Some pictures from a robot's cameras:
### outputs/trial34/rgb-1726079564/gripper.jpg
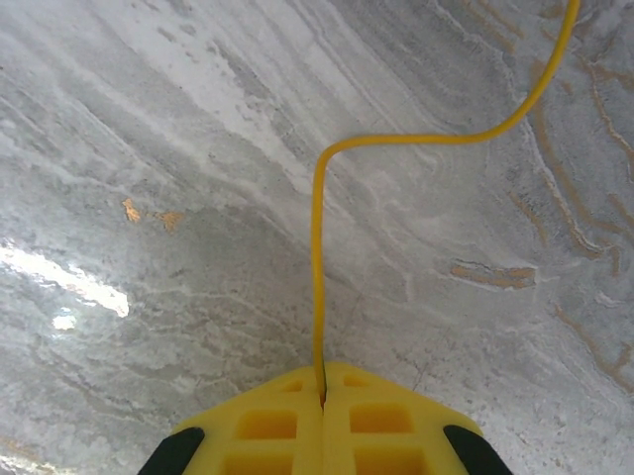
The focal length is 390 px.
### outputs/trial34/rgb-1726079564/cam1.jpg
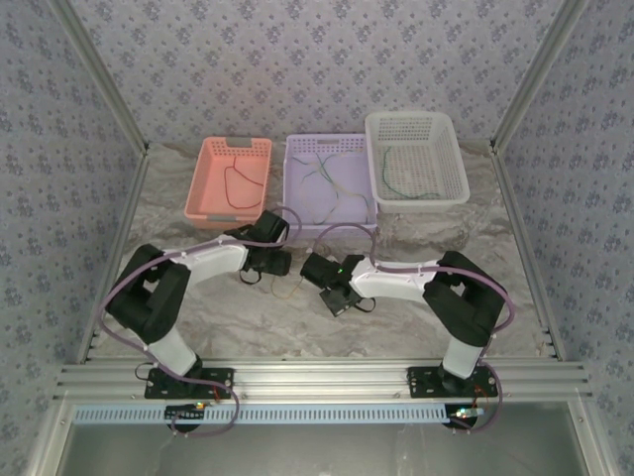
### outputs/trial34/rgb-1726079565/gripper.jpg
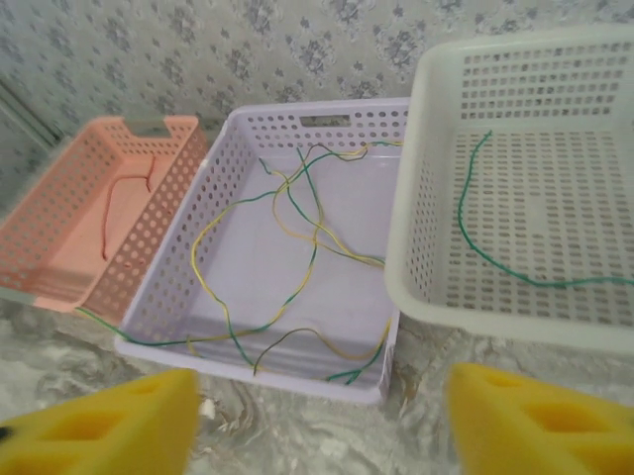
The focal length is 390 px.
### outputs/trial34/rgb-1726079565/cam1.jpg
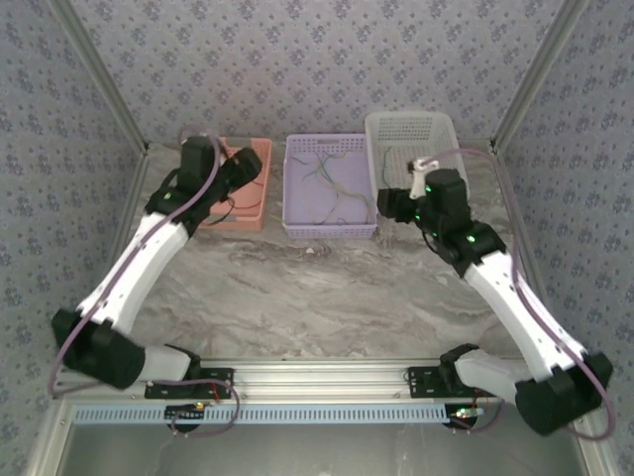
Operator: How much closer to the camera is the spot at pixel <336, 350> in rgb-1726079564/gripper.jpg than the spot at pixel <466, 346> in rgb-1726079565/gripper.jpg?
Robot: 10 in.
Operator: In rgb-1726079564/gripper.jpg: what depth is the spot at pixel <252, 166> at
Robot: 3 in.
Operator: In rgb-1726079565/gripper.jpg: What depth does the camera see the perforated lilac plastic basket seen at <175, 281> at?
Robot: 17 in.
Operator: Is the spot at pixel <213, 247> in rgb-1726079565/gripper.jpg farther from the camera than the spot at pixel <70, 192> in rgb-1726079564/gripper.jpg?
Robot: Yes.
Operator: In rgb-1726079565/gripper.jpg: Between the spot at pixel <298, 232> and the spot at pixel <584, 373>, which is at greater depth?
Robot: The spot at pixel <298, 232>.
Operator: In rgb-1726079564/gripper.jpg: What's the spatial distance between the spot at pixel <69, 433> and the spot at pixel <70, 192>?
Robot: 2 in.
